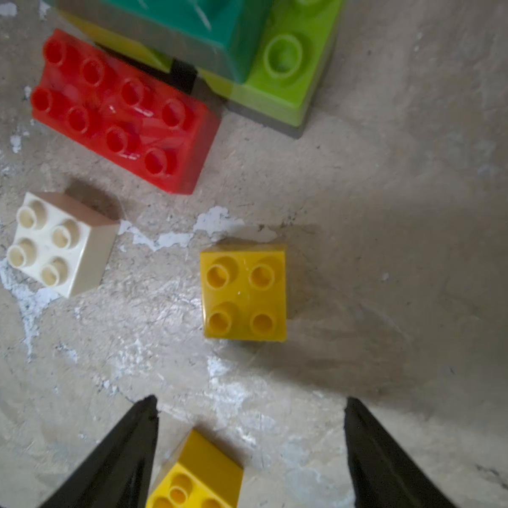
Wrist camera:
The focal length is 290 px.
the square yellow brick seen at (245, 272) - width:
3.1 cm
